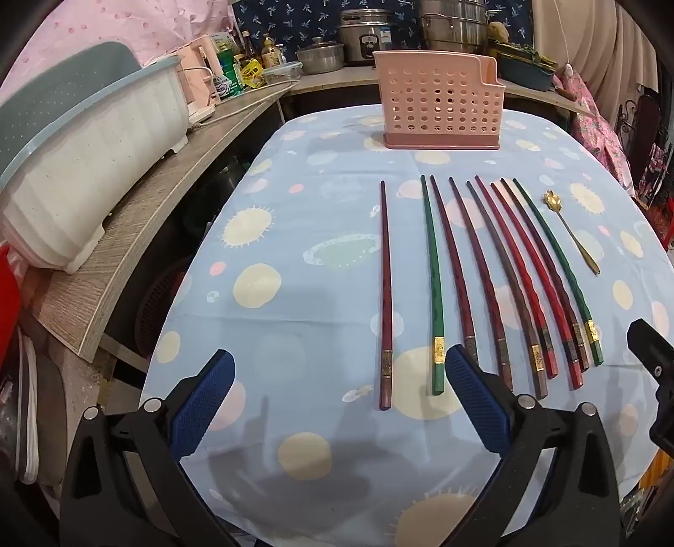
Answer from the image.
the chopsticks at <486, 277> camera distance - 19 centimetres
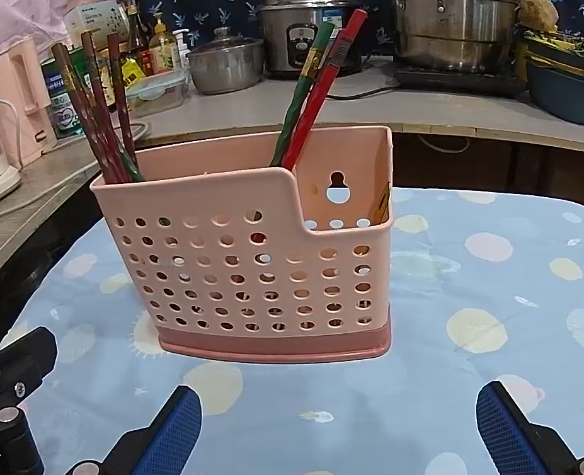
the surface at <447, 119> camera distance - 58 centimetres
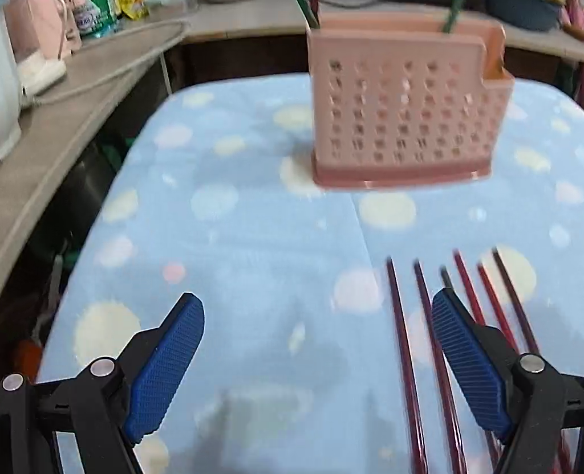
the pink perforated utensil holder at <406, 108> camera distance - 26 centimetres
